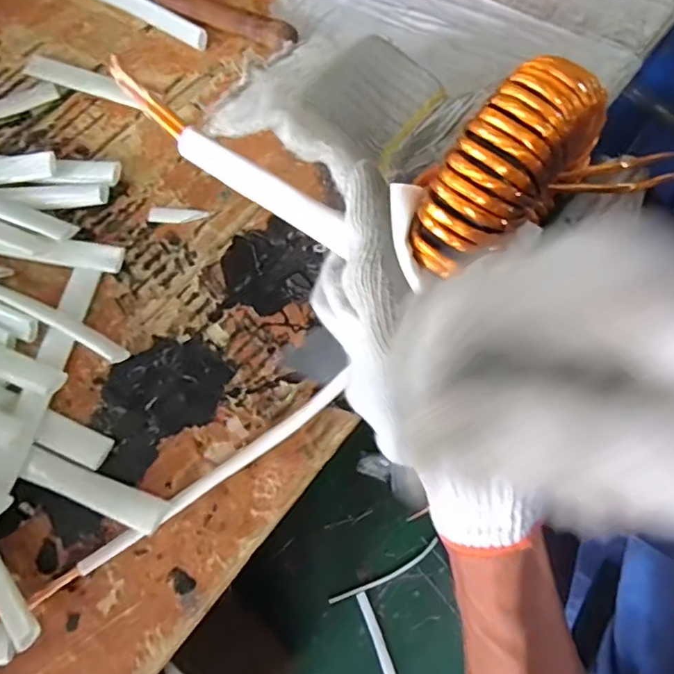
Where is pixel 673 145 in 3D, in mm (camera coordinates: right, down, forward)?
(488, -277, 715)

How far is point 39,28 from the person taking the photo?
19.07 inches

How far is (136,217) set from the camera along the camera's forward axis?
0.427 meters

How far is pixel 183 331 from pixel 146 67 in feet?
0.741

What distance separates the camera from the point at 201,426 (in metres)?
0.388

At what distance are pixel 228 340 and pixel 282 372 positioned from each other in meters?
0.043

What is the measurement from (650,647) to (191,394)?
0.363 metres

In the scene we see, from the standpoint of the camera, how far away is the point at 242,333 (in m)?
0.399

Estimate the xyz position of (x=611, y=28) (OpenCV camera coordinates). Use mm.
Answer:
(234, -263, 417)

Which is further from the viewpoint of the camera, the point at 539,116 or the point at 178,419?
the point at 178,419

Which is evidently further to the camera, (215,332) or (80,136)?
(80,136)

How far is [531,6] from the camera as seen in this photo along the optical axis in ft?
1.426

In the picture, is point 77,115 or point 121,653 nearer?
point 121,653

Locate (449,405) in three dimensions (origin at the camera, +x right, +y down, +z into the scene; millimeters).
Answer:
(28, 16, 135)

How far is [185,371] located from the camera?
0.396 metres

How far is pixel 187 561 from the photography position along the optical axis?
0.374 meters

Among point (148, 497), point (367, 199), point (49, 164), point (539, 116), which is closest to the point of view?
point (539, 116)

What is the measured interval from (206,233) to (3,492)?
0.634ft

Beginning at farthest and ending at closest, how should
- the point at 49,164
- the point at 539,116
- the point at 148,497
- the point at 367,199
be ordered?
1. the point at 49,164
2. the point at 148,497
3. the point at 367,199
4. the point at 539,116

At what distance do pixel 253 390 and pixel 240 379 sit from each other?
1.2 cm

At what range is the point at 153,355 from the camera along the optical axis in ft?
1.318

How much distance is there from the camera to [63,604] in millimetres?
376

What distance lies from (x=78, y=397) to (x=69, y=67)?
0.267 meters
